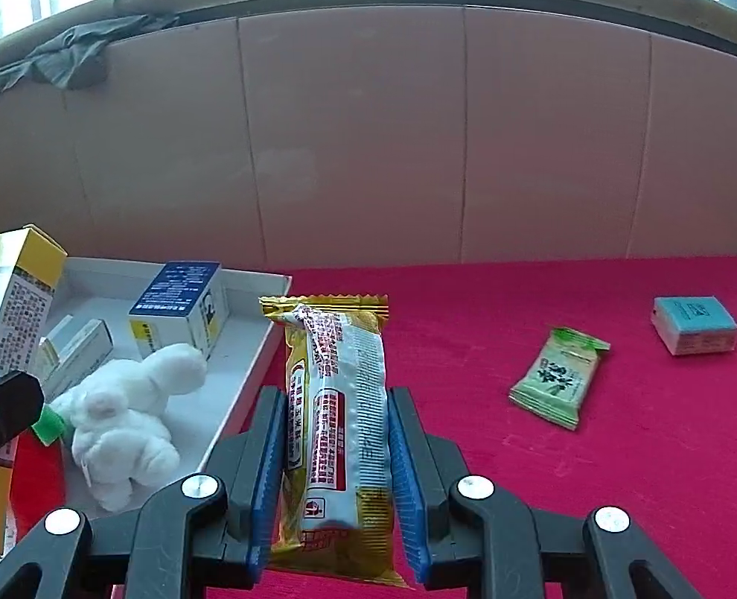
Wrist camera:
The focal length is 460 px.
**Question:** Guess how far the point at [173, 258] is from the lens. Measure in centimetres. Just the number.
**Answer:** 45.8

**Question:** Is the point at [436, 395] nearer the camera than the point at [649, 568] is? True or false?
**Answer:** false

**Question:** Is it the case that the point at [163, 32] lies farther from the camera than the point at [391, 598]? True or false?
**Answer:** true

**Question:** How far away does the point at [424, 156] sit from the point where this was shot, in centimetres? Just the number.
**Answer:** 40.5

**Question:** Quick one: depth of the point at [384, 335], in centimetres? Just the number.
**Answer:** 36.6

